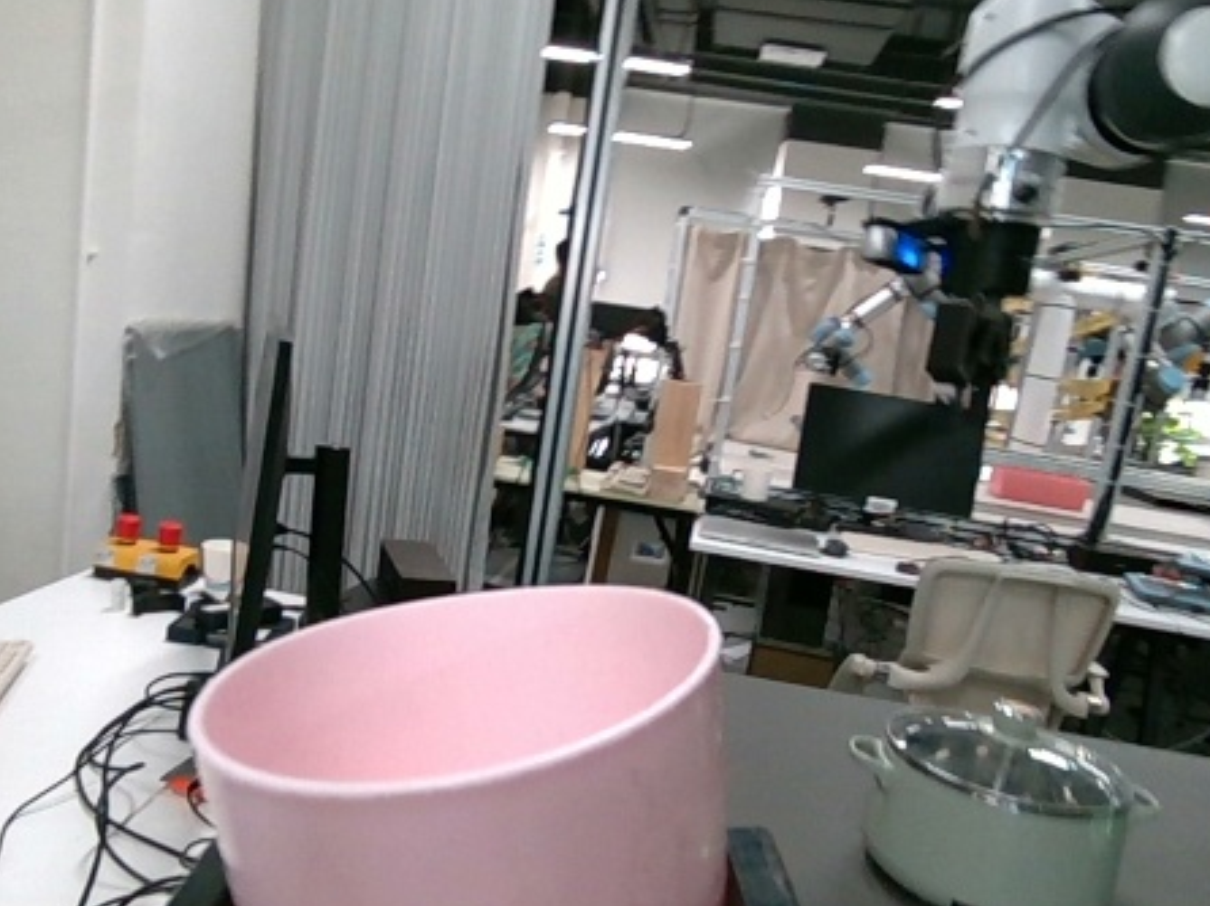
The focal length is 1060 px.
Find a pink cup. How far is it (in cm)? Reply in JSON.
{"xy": [476, 866], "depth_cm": 11.4}
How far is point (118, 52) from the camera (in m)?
2.222
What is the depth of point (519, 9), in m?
2.539
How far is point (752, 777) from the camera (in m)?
1.272
